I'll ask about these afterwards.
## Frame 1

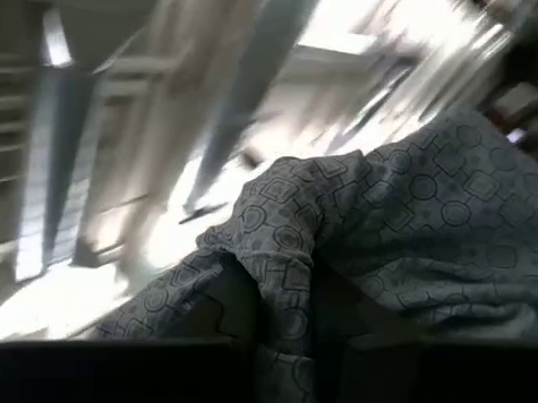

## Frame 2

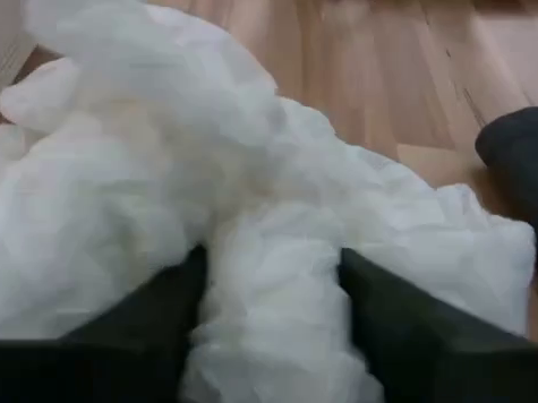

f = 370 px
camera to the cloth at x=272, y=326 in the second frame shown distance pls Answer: The cloth at x=272, y=326 in the second frame shown lies at roughly 3.0 inches from the camera.
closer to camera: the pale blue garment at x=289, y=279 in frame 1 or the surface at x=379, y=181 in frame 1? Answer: Between the pale blue garment at x=289, y=279 in frame 1 and the surface at x=379, y=181 in frame 1, the one more in the foreground is the pale blue garment at x=289, y=279 in frame 1.
